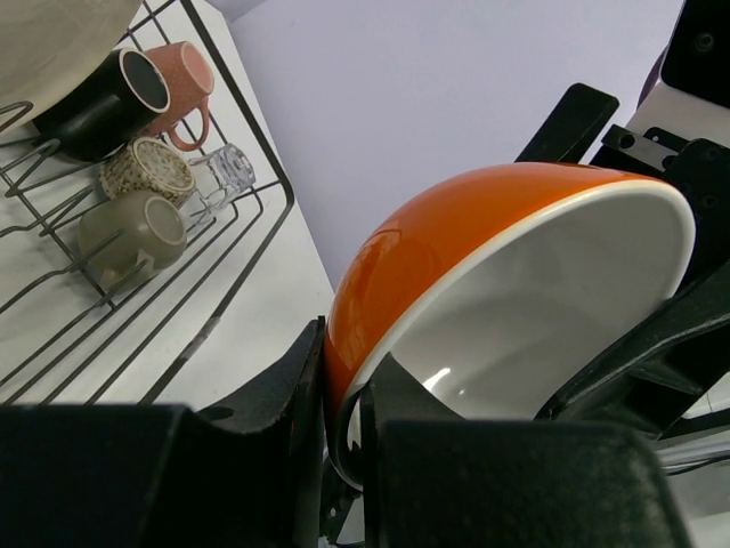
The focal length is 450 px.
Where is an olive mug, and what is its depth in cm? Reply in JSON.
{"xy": [131, 234], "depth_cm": 31.6}
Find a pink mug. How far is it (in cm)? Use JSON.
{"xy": [184, 80], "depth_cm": 38.2}
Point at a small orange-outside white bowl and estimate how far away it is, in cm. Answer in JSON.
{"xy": [456, 228], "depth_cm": 9.2}
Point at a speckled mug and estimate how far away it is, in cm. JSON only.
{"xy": [149, 170], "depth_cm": 36.4}
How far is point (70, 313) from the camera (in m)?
0.322
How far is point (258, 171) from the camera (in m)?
0.702
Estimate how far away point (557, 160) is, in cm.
18.2
